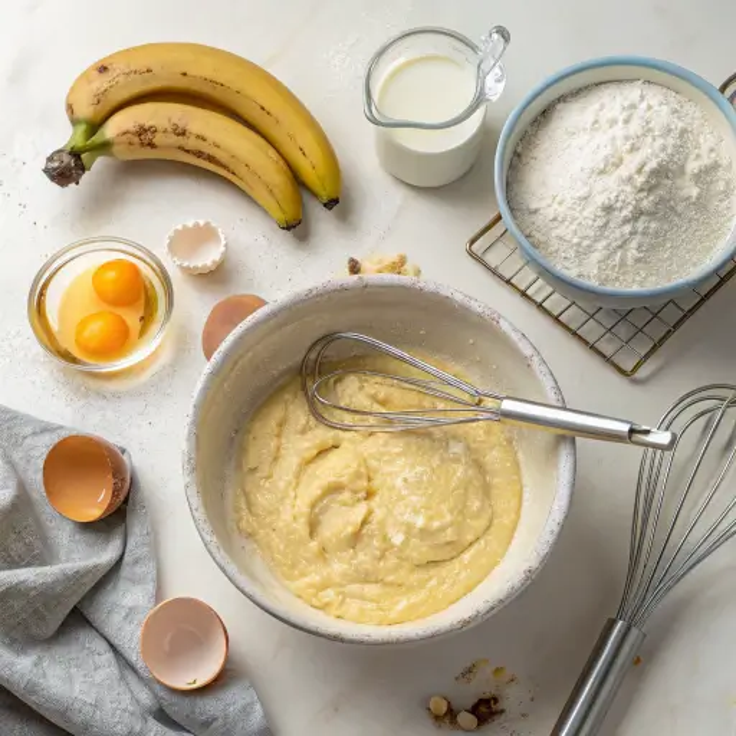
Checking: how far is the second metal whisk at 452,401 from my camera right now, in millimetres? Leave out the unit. 947
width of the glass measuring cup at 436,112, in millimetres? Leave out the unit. 77
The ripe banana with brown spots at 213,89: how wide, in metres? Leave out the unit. 0.032
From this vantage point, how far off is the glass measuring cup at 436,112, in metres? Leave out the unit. 1.007
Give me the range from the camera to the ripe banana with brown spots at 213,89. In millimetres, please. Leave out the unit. 1024
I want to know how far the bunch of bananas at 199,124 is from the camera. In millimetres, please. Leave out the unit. 1016
